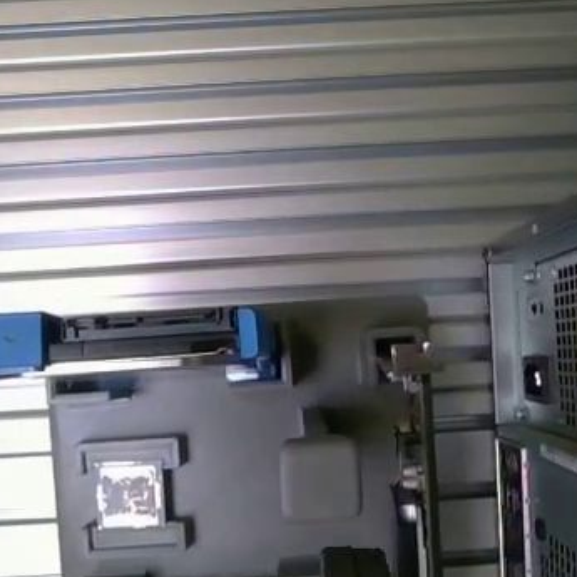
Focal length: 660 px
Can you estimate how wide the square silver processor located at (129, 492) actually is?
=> Roughly 3.7 centimetres.
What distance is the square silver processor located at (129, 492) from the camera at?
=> Roughly 36.0 centimetres.
